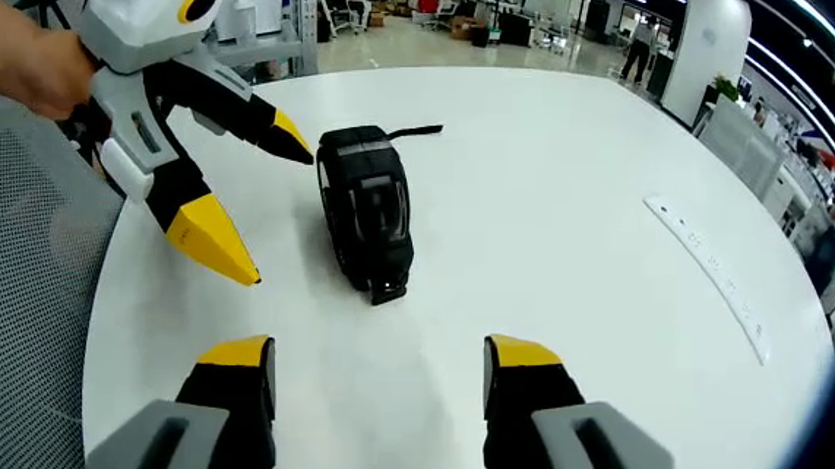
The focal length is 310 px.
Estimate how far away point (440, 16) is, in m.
4.32
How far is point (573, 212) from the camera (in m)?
0.26
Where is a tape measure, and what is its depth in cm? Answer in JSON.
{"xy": [366, 206], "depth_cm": 16.8}
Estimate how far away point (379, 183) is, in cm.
16.8
